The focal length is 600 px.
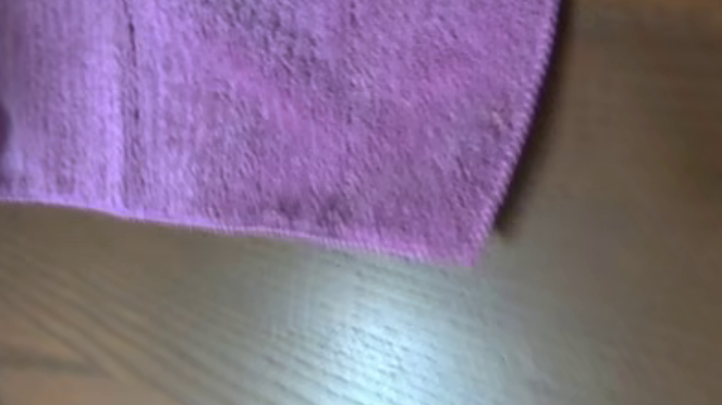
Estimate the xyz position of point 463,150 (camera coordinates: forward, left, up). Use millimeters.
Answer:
(191, -33, 16)

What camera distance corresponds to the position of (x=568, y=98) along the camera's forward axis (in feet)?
0.580

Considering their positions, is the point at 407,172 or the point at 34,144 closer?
the point at 407,172

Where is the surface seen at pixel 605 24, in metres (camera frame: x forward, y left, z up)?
(0.171, -0.069, 0.050)

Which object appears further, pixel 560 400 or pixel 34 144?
pixel 34 144

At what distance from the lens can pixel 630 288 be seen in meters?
0.172

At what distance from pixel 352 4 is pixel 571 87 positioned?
0.259 feet

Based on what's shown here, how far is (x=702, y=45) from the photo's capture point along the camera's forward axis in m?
0.160

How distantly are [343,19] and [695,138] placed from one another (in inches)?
4.62

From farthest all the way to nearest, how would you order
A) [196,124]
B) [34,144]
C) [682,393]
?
[34,144], [196,124], [682,393]

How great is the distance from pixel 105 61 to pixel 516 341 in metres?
0.206

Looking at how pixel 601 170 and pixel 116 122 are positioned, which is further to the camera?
pixel 116 122

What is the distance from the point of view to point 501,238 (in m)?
0.189

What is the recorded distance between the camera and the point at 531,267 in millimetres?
185

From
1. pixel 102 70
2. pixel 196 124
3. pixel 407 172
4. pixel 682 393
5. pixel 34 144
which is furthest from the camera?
pixel 34 144

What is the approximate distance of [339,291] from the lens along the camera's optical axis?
0.715 feet

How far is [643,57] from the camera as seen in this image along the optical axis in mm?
167

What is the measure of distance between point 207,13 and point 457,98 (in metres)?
0.109

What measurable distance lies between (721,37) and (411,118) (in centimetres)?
9.0

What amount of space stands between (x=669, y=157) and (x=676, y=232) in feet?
0.070

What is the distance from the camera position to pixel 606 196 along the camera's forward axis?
0.568ft

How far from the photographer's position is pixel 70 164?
11.04 inches

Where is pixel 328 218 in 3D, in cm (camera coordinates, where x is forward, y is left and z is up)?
(21.1, 1.1, -0.6)
